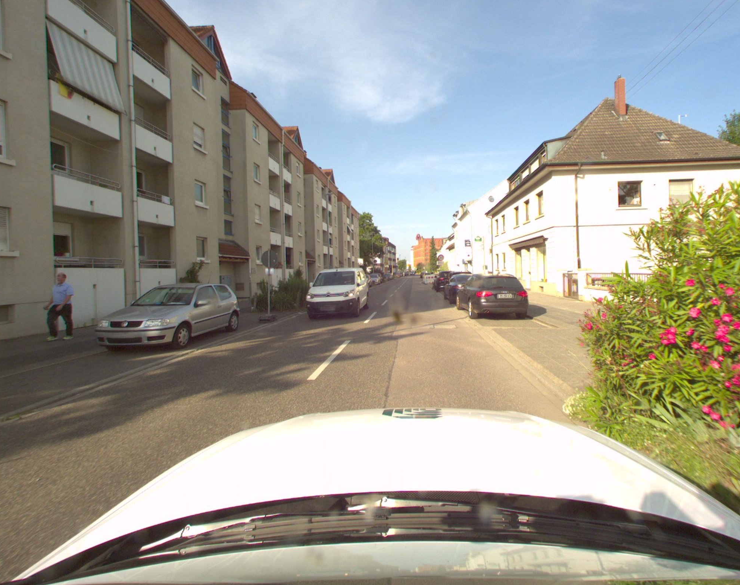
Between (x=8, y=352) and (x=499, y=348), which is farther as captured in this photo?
(x=8, y=352)

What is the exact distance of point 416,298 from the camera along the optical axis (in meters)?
20.1

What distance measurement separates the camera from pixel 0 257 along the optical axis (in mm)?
10170

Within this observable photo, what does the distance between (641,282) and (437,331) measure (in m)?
6.49

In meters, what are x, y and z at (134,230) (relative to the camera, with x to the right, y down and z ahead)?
(-8.71, -2.34, 14.43)

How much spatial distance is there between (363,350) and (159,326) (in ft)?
14.1

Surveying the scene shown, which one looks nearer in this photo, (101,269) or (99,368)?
(99,368)

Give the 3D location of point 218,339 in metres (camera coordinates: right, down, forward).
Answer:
(-3.69, 1.12, 9.54)

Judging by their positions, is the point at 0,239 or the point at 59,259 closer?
the point at 0,239

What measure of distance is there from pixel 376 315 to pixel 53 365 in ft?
26.9

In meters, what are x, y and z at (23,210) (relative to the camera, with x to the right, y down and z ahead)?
(-9.26, -2.22, 10.70)

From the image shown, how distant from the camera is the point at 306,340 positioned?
8538 millimetres

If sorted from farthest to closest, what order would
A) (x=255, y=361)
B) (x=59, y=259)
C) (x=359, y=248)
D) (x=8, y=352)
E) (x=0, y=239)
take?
1. (x=359, y=248)
2. (x=59, y=259)
3. (x=0, y=239)
4. (x=8, y=352)
5. (x=255, y=361)

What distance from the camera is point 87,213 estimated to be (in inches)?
497

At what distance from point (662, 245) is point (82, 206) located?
15.3 meters

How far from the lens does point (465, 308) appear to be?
14.1 m

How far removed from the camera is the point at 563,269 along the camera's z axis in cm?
1772

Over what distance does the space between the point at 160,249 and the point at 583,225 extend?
2097 centimetres

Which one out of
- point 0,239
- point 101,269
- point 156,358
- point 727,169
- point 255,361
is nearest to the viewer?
point 255,361

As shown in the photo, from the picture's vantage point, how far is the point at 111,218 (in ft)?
46.1

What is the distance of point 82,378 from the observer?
6.35 m

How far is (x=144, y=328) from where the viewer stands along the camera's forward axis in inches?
314

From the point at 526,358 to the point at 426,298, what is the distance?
14302 millimetres
